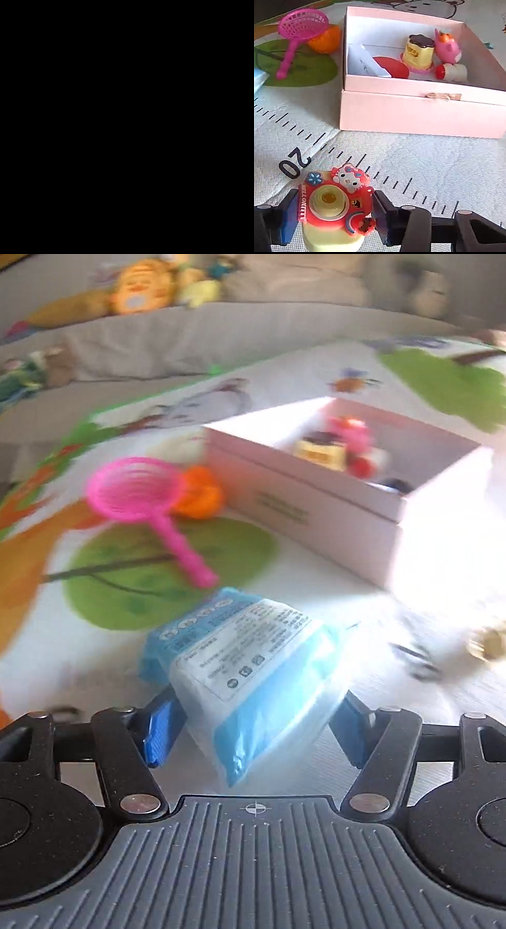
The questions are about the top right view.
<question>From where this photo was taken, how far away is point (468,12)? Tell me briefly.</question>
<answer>The camera is 626 mm from point (468,12).</answer>
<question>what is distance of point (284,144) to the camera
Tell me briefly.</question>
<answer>Its depth is about 246 mm.</answer>
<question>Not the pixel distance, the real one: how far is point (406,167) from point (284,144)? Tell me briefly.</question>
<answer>roughly 123 mm</answer>
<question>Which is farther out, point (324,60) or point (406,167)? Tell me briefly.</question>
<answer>Point (324,60) is further.</answer>
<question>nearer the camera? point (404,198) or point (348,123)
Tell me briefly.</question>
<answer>Point (404,198), it seems.</answer>
